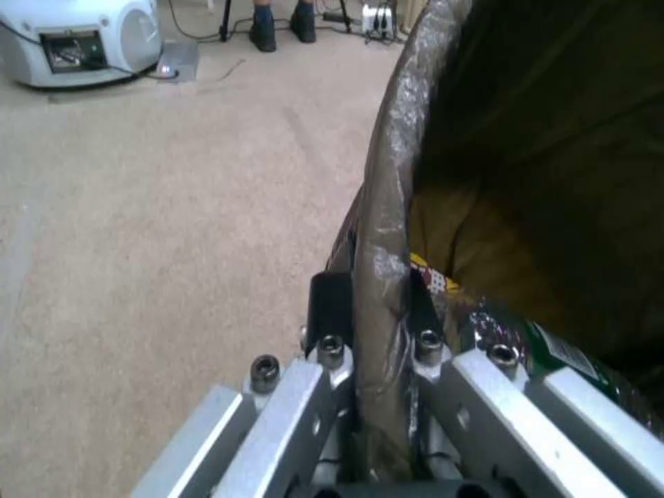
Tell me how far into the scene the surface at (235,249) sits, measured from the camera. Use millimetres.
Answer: 797
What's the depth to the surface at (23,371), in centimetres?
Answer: 58.6
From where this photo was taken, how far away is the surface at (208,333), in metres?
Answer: 0.655
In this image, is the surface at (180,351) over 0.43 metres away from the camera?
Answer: Yes
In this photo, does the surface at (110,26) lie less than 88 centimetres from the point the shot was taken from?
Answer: No
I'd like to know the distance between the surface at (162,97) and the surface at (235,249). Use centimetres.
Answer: 73.8
